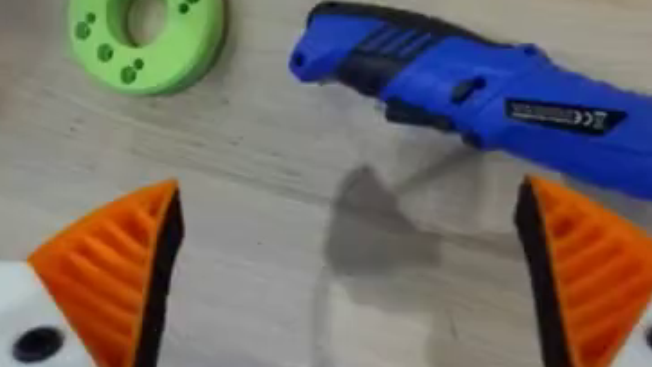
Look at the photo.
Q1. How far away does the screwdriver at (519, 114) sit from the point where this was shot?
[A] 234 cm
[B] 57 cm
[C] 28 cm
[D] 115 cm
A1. C

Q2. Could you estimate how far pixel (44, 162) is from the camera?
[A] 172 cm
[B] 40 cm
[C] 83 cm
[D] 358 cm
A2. B

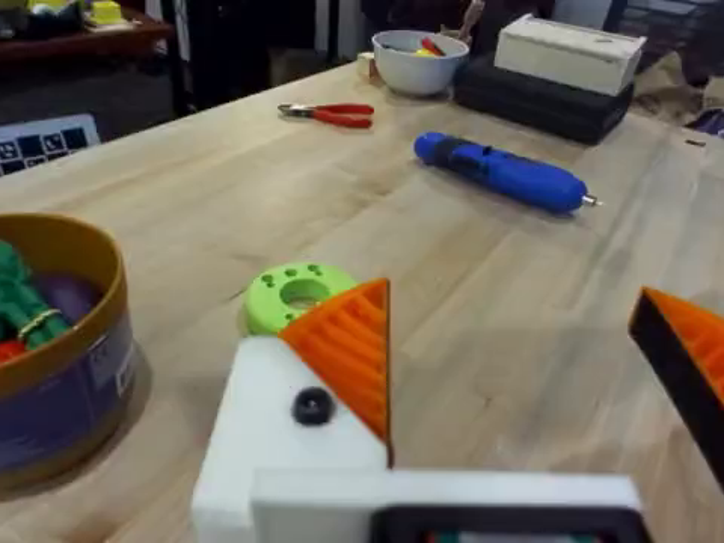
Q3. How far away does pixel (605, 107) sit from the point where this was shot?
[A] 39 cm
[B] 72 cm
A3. B

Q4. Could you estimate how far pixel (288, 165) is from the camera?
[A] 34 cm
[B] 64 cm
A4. B

